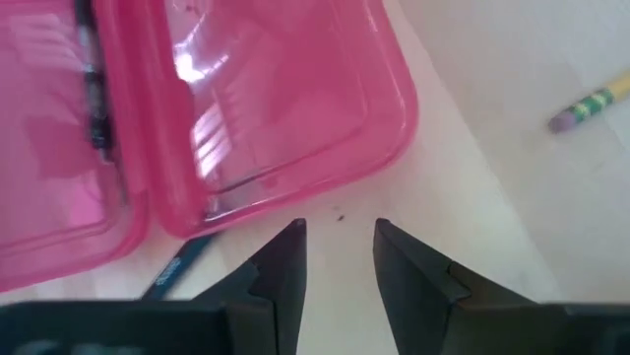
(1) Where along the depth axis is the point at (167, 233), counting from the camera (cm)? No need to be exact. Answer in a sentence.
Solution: Looking through the camera, the point at (167, 233) is about 17 centimetres away.
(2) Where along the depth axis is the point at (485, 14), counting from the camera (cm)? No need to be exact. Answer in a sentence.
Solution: Looking through the camera, the point at (485, 14) is about 15 centimetres away.
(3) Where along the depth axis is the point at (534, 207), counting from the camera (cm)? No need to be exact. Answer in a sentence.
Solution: Looking through the camera, the point at (534, 207) is about 13 centimetres away.
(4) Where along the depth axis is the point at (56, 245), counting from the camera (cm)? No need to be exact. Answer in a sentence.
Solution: Looking through the camera, the point at (56, 245) is about 19 centimetres away.
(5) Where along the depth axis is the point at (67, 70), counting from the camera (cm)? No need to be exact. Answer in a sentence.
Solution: Looking through the camera, the point at (67, 70) is about 20 centimetres away.
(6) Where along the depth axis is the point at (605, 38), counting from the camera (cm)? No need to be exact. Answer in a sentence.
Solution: Looking through the camera, the point at (605, 38) is about 13 centimetres away.
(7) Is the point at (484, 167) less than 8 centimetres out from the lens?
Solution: no
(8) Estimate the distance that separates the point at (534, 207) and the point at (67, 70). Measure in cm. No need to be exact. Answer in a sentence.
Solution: The point at (534, 207) and the point at (67, 70) are 27 centimetres apart.
